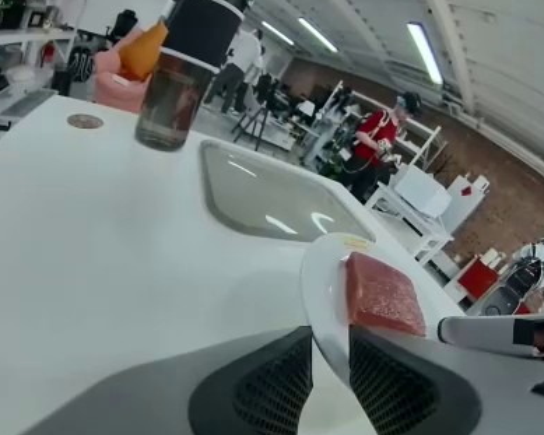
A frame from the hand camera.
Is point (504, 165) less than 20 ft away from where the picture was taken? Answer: Yep
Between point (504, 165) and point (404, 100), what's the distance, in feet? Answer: Measured in 3D, the distance from point (504, 165) to point (404, 100) is 9.0 ft.
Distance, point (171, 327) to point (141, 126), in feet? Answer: Straight-line distance, point (171, 327) to point (141, 126): 0.9 ft.
